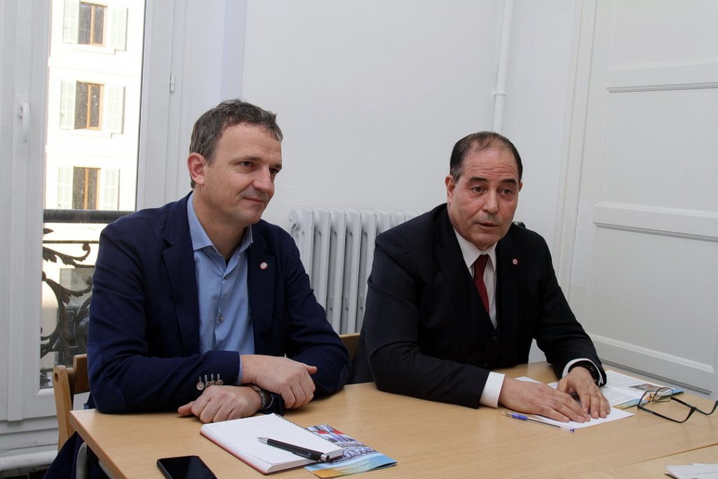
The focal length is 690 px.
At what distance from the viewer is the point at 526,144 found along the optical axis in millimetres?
4020

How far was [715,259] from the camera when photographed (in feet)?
10.3

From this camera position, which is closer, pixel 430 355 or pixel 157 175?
pixel 430 355

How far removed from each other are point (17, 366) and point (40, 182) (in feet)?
2.49

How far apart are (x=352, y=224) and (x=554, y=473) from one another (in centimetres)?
219

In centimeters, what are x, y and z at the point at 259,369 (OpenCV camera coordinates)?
(-23, 31, 162)

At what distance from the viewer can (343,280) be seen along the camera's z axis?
138 inches

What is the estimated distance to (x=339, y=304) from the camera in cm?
339

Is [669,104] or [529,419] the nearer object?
[529,419]

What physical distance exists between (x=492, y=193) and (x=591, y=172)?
180 cm

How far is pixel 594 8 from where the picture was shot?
3.70 m

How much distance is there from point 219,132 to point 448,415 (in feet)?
3.08

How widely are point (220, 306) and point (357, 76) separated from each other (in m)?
2.01

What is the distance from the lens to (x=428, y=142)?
382cm

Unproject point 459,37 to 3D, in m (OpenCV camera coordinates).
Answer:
(0.57, -1.14, 3.90)

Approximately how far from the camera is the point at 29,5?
8.97 feet

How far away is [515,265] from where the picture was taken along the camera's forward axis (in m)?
2.24

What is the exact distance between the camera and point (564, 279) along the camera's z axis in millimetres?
3822

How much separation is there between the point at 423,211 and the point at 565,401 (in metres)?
2.16

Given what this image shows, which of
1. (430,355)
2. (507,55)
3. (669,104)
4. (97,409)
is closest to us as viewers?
(97,409)

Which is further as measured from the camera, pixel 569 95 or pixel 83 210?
pixel 569 95

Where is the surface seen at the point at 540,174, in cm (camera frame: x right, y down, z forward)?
(104, -37, 395)

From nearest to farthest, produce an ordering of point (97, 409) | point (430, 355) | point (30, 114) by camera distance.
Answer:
point (97, 409)
point (430, 355)
point (30, 114)
